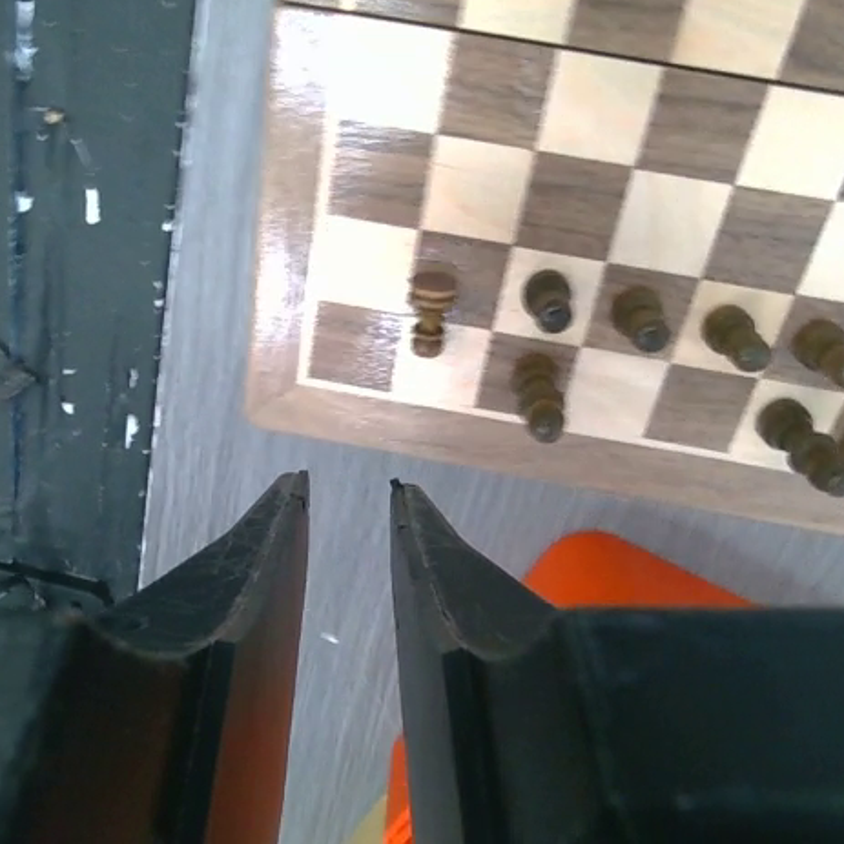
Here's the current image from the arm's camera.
If the robot grabbed at the view's centre and missed the dark pawn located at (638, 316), which way should the next attempt move, right or left?
[A] left [B] right
B
In the camera's view, shifting the gripper which way, right or left, would widen the sideways gap to the dark pawn?
[A] right [B] left
B
